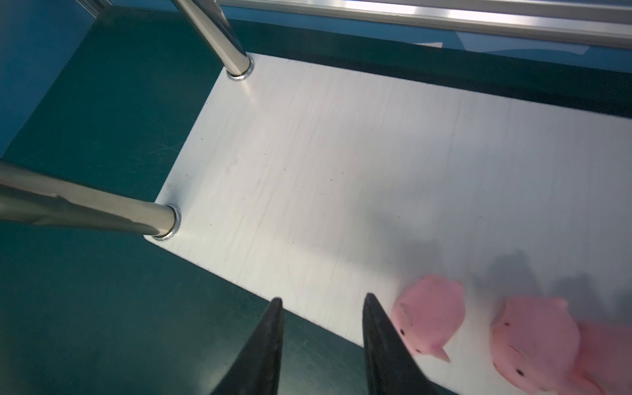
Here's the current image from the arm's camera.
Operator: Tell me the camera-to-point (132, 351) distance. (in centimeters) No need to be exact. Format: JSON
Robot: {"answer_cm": 23}
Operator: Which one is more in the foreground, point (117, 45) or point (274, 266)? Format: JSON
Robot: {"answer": "point (274, 266)"}
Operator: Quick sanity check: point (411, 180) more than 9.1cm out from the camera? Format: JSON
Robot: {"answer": true}
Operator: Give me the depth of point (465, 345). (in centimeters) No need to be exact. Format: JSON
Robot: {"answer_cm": 14}
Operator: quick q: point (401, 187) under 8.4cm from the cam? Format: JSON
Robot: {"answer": false}
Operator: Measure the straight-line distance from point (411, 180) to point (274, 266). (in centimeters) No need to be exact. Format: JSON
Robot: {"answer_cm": 12}
